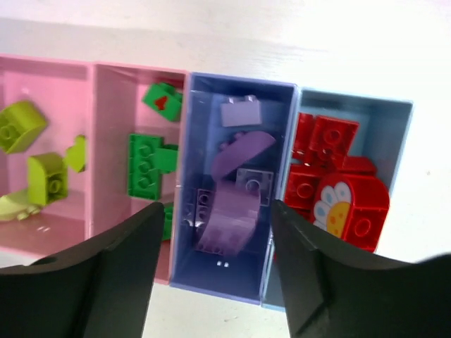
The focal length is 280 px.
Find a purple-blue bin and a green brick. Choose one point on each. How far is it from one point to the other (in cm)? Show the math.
Purple-blue bin: pixel (210, 267), depth ≈ 24.8 cm
Green brick: pixel (162, 98), depth ≈ 23.4 cm
Gap in the image plane ≈ 15.2 cm
Depth gap = 24.8 - 23.4 = 1.4 cm
Straight-line distance = √(gap in the image plane² + depth gap²) = √(15.2² + 1.4²) = 15.3 cm
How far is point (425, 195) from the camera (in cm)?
25.2
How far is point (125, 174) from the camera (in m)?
0.27
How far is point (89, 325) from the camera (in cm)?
7.0
